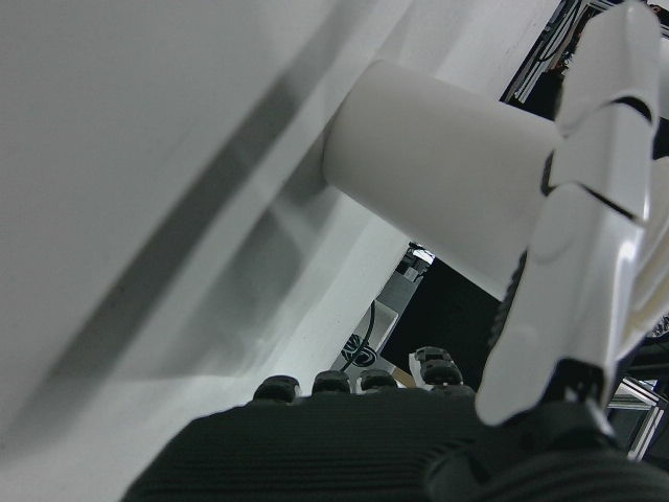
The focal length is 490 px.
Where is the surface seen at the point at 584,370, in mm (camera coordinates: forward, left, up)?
(77, -40, -19)

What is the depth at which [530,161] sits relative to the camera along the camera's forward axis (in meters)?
0.14

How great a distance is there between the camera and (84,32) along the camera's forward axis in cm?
7.2

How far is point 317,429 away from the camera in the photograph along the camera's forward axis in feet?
0.30

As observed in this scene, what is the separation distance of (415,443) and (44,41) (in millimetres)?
87

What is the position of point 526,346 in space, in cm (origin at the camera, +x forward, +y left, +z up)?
(8.2, -3.2, -1.6)

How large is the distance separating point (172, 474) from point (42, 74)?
68 millimetres

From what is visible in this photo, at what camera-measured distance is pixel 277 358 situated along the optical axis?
0.29 m

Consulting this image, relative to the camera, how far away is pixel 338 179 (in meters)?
0.19

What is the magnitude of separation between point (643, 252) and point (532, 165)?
4.0 cm

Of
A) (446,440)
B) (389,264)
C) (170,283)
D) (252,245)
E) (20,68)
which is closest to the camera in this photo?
(20,68)

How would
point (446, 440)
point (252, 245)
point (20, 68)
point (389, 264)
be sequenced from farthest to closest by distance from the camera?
point (389, 264), point (252, 245), point (446, 440), point (20, 68)

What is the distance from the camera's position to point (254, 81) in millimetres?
117

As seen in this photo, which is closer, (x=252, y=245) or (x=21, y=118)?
(x=21, y=118)

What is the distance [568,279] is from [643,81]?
4.8 centimetres

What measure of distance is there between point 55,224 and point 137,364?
6.7 cm

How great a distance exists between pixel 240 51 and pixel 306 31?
0.088 feet

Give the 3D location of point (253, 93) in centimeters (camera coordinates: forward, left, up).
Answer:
(12.0, 2.0, 4.0)

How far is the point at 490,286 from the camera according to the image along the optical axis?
0.16 metres

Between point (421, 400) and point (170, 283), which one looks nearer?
point (421, 400)

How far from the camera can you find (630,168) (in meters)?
0.08

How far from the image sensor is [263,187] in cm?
15.3
